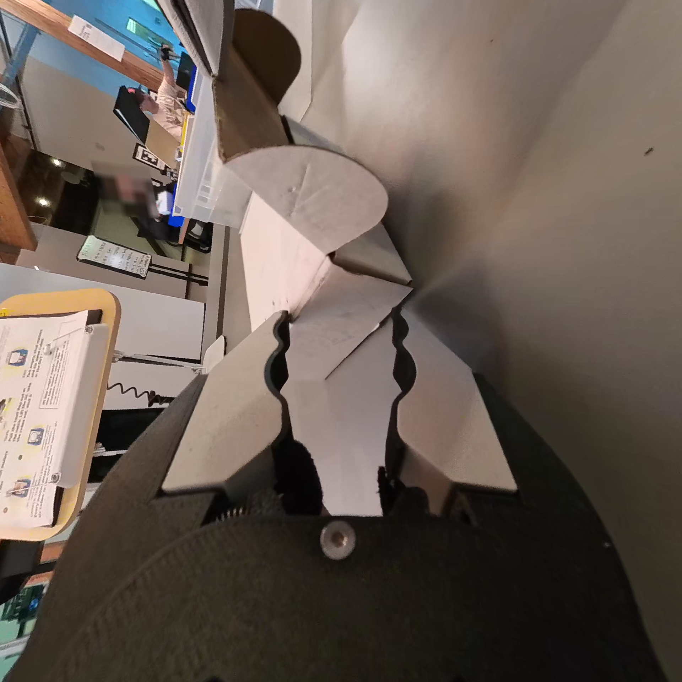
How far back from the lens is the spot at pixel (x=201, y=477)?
2.5 inches
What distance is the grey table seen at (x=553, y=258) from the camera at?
4.1 inches
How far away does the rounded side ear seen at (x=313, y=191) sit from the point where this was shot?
3.7 inches
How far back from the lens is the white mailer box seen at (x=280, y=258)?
6.7 inches
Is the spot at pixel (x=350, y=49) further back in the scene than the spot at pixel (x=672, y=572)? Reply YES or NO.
YES
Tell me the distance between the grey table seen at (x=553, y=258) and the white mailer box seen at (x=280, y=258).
5.2 inches
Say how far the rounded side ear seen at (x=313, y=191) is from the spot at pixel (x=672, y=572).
5.7 inches
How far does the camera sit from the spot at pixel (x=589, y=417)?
3.5 inches
